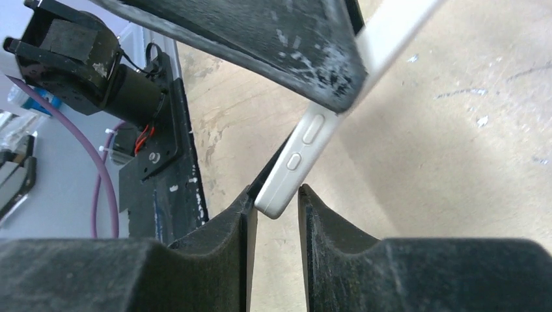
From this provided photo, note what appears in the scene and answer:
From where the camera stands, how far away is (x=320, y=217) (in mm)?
97

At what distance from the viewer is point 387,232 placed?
0.606ft

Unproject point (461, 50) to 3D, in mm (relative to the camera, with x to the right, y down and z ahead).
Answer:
(127, -78, 198)

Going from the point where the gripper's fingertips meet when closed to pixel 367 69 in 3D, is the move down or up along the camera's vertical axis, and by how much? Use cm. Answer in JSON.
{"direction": "up", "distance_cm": 4.1}

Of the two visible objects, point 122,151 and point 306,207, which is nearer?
point 306,207

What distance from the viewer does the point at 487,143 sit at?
0.17 m

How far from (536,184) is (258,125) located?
213 mm

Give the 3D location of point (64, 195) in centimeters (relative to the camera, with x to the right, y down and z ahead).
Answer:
(-34.8, 5.7, 44.9)

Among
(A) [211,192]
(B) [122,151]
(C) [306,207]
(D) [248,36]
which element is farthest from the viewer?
(B) [122,151]

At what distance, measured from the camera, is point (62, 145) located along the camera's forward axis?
52.5 centimetres

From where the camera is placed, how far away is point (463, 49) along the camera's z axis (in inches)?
7.76

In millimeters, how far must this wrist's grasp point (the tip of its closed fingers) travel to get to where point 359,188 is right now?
80

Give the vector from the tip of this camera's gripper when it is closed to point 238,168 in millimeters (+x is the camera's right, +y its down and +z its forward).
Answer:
(-40, -8, 127)

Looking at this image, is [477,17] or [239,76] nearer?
[477,17]

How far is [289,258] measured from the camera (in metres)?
0.22

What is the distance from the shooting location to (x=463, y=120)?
7.17 inches

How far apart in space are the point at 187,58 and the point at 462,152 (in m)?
0.36

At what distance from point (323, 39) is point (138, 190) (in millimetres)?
334

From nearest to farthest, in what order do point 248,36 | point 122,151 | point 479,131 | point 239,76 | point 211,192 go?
point 248,36 → point 479,131 → point 211,192 → point 239,76 → point 122,151

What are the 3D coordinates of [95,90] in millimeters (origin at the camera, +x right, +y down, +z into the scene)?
(-190, -72, 286)

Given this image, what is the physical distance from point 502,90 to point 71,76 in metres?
0.35

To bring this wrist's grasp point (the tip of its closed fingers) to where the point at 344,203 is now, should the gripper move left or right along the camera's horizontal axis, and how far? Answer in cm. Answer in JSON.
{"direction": "right", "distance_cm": 4.8}

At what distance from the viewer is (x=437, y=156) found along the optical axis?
7.21 inches

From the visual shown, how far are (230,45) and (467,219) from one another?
0.539ft

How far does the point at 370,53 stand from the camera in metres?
0.08

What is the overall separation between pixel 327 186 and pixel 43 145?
2.125 feet

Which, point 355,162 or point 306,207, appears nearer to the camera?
point 306,207
